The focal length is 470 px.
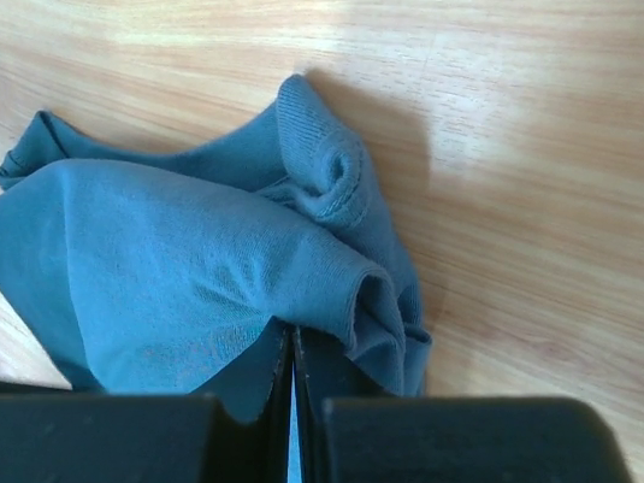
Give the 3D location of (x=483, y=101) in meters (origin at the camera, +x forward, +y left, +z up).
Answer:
(0.112, -0.038, 0.033)

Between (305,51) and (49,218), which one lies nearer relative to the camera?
(305,51)

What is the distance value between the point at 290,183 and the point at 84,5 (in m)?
0.113

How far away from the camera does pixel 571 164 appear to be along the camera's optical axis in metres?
0.107

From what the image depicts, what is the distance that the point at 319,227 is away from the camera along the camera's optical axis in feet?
0.410

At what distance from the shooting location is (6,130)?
0.246m

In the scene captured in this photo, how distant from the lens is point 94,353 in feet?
0.619

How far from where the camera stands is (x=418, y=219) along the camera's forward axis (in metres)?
0.133

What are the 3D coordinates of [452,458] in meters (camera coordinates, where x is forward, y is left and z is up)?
(0.031, -0.009, -0.015)

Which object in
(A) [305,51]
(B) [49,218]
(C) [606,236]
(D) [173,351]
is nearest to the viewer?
(C) [606,236]

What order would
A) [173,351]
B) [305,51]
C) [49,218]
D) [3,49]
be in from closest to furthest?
[305,51] → [173,351] → [49,218] → [3,49]

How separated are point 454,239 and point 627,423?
0.065 m

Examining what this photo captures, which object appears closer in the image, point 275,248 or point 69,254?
point 275,248

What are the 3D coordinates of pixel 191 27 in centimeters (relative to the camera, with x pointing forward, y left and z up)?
(14.9, 4.2, 6.9)

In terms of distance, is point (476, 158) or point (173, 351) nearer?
point (476, 158)

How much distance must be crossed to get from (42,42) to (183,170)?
96 mm

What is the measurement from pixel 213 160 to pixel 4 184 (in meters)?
0.131

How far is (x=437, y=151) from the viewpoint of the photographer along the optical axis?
0.122 metres

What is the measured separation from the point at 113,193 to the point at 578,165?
0.461ft

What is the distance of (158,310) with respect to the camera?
0.157m

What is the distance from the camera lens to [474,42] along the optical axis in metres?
0.108

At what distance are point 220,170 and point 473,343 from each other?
9.9cm

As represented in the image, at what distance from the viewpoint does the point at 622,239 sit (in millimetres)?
107
